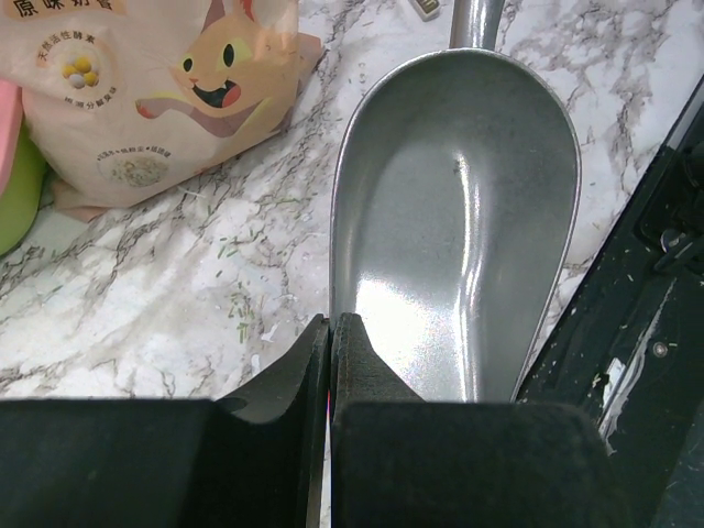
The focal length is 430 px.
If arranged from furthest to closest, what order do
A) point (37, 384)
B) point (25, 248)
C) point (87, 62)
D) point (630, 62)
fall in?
point (630, 62), point (25, 248), point (37, 384), point (87, 62)

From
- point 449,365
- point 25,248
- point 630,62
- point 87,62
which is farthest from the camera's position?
point 630,62

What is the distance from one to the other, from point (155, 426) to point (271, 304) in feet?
0.99

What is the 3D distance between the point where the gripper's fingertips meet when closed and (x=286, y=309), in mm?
186

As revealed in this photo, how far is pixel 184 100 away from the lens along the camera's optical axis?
26.0cm

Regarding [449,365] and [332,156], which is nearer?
[449,365]

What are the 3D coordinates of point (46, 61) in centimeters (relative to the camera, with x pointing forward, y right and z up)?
(21.5, -15.6, 10.5)

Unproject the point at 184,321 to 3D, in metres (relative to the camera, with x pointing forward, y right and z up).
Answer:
(0.318, -0.127, -0.038)

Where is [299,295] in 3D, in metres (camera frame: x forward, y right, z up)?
(0.333, -0.043, -0.020)

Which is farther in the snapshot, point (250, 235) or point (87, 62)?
point (250, 235)

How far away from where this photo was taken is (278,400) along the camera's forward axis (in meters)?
0.07

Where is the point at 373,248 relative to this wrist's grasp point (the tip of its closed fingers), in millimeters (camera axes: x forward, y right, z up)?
(11, 14, 27)

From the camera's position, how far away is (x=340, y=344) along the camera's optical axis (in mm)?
110

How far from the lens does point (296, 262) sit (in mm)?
341

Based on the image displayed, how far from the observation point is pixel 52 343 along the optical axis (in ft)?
0.99

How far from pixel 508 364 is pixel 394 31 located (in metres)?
0.38

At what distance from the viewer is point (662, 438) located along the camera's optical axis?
32.9 cm

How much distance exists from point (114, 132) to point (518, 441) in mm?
292

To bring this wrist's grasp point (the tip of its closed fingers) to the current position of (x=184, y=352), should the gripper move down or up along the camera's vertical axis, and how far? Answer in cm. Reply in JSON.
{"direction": "down", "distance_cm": 4.2}

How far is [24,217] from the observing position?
0.991 ft

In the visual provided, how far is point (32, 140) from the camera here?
286 millimetres

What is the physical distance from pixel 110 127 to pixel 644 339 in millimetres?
420

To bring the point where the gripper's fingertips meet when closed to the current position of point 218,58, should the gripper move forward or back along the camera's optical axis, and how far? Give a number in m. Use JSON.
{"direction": "forward", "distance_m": 0.096}

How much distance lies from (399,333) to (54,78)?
0.729 ft

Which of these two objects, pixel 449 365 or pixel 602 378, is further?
pixel 602 378

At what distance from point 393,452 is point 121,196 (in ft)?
1.11

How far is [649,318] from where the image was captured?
0.36 meters
